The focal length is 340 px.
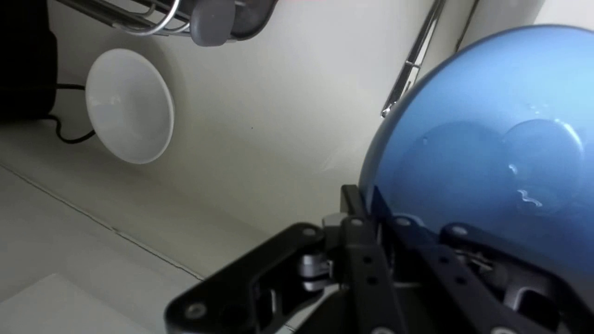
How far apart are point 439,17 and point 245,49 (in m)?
0.194

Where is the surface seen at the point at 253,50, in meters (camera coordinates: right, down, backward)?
(-0.049, -0.128, -0.366)

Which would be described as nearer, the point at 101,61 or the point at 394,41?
the point at 394,41

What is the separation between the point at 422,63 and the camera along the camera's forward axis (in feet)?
1.011

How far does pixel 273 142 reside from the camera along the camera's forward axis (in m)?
0.387

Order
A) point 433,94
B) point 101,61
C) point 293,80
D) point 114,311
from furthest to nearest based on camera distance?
point 101,61 > point 293,80 > point 114,311 > point 433,94

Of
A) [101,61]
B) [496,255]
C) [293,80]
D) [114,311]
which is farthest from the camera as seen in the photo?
[101,61]

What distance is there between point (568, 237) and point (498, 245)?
9.5 cm

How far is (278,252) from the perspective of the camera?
0.355ft

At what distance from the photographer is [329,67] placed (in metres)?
0.340

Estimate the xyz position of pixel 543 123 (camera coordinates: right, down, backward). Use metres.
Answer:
(0.120, -0.023, -0.168)

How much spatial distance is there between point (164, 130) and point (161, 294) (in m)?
0.202

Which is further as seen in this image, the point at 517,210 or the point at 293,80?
the point at 293,80

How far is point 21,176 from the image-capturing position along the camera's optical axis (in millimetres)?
441

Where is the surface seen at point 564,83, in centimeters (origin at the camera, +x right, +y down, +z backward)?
(12.0, -3.9, -15.4)

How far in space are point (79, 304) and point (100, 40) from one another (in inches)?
12.93

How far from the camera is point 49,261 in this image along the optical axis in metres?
0.332

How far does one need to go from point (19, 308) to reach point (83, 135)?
11.34 inches

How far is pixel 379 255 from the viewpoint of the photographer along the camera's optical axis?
0.327ft

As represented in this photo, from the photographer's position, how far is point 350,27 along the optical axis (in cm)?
32.2

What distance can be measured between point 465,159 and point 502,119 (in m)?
0.025

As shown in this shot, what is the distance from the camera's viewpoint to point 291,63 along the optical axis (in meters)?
0.353

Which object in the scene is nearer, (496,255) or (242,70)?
(496,255)
